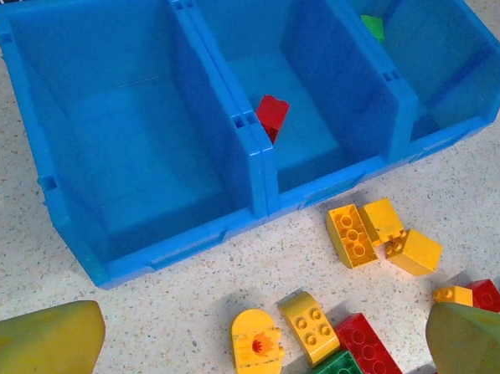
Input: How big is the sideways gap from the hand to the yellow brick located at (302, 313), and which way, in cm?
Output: 3.7 centimetres right
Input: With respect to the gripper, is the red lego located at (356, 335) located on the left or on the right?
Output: Right
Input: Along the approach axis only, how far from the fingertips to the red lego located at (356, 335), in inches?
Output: 5.9 inches
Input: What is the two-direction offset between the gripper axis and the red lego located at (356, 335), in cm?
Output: 8.8 centimetres right / 17.9 centimetres down
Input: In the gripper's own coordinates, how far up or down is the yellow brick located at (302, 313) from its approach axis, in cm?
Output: 16.0 centimetres down
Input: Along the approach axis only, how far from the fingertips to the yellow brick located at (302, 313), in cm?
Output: 15.7 centimetres
